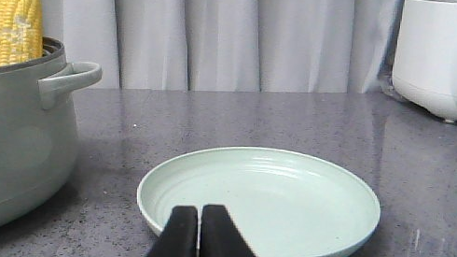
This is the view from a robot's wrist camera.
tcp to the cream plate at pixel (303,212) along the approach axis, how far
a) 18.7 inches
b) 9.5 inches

b)

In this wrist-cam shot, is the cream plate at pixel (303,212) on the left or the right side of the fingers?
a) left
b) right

b)

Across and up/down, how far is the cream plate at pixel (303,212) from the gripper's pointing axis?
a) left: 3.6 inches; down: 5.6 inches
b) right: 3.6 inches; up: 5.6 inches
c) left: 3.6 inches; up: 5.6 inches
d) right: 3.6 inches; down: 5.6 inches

d)

